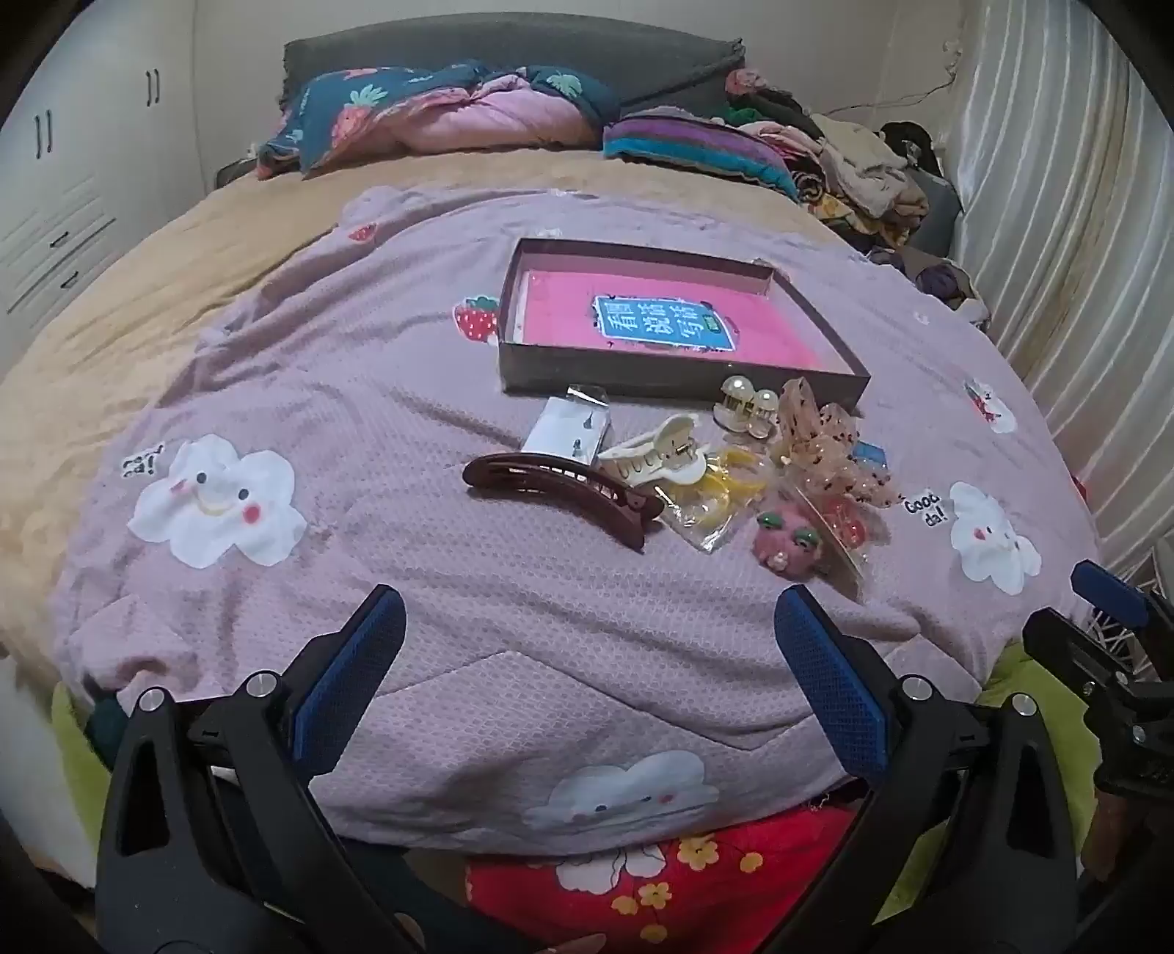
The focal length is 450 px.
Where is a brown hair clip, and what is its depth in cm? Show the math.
Location: (621, 508)
Edge pixels: (481, 457), (650, 522)
Span in pixels = sqrt((650 - 481)^2 + (522 - 457)^2) = 181 px
Actual span ≈ 9.6 cm
Distance = focal length * actual span / span in pixels = 450 * 9.6 / 181 = 23.9 cm
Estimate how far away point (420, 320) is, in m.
0.360
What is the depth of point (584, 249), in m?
0.453
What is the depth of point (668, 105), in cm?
154.0
